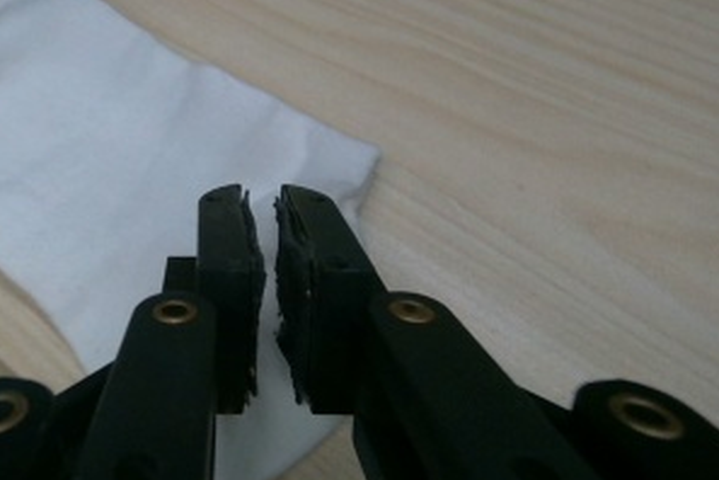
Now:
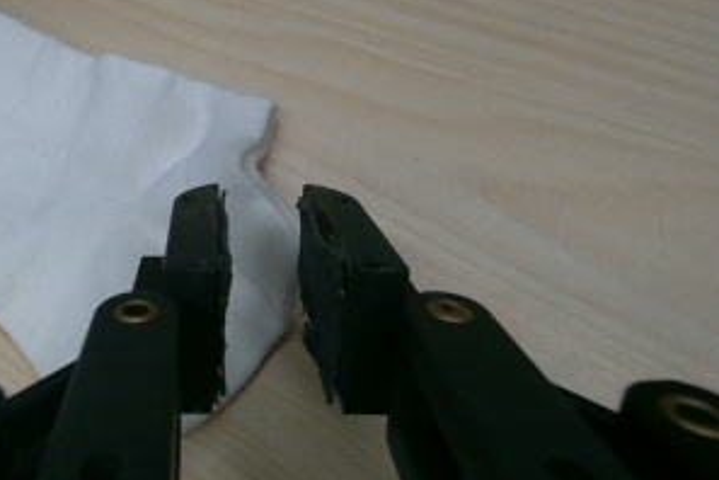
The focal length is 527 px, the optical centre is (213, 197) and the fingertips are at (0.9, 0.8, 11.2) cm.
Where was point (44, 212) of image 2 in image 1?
[121, 223]
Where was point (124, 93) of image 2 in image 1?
[221, 111]
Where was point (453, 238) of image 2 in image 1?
[557, 271]
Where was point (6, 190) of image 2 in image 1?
[86, 189]
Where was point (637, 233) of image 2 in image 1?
out of view
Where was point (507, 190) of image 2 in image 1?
[613, 227]
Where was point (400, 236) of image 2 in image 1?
[503, 264]
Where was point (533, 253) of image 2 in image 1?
[638, 294]
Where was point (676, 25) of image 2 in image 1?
out of view
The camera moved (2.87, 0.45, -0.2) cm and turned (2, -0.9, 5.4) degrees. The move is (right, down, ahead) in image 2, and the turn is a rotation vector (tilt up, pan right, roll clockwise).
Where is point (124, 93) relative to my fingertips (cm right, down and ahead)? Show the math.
Same point in image 1: (221, 111)
Lens distortion: small
Without the rotation = (221, 111) rotated by (-2, 0.9, -5.4) degrees = (222, 129)
Disparity in x = 222 - 124 = 98 px
Pixels from centre = 222 - 213 = 9 px
Depth = (focal length * move right - pixels from centre * move ahead) / disparity = (527 * 2.87 - 9 * (-0.2)) / 98 = (1512.49 - (-1.8)) / 98 = 1514.29 / 98 = 15.5 cm
Right of the camera = (x - centre x) * depth / focal length = (124 - 213) * 15.5 / 527 = -2.6 cm
Down from the camera = (y - centre y) * depth / focal length = (93 - 197) * 15.5 / 527 = -3.1 cm
Offset = (right, down, depth) - fingertips = (-2.6, -3.1, 15.5) - (0.9, 0.8, 11.2) = (-3.5, -3.9, 4.3) cm
Is that point where the fingertips would close? no
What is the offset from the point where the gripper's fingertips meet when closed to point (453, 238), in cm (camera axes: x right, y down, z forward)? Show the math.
Same point in image 1: (557, 271)
Lens distortion: small
Without the rotation = (557, 271) rotated by (-2, 0.9, -5.4) degrees = (577, 257)
Disparity in x = 577 - 453 = 124 px
Pixels from centre = 577 - 213 = 364 px
Depth = (focal length * move right - pixels from centre * move ahead) / disparity = (527 * 2.87 - 364 * (-0.2)) / 124 = (1512.49 - (-72.8)) / 124 = 1585.29 / 124 = 12.8 cm
Right of the camera = (x - centre x) * depth / focal length = (453 - 213) * 12.8 / 527 = 5.8 cm
Down from the camera = (y - centre y) * depth / focal length = (238 - 197) * 12.8 / 527 = 1.0 cm
Offset = (right, down, depth) - fingertips = (5.8, 1.0, 12.8) - (0.9, 0.8, 11.2) = (4.9, 0.2, 1.6) cm
Is that point where the fingertips would close? maybe
